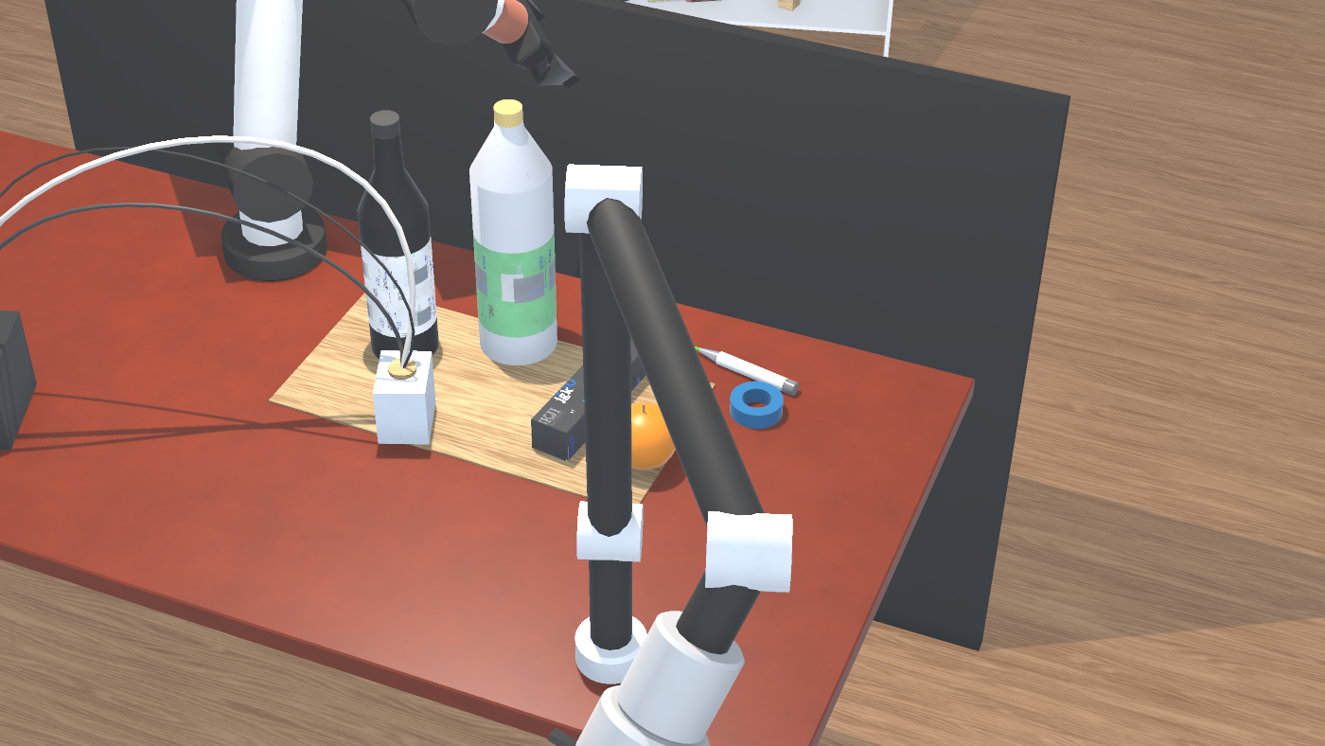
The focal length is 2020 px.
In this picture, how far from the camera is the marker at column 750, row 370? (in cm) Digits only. 224
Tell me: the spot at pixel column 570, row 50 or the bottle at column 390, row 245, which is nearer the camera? bottle at column 390, row 245
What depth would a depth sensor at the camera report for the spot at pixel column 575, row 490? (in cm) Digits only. 210
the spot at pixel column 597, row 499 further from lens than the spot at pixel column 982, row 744 No.
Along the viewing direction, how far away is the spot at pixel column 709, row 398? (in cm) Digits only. 141
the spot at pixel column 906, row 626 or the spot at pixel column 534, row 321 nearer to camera spot at pixel column 534, row 321
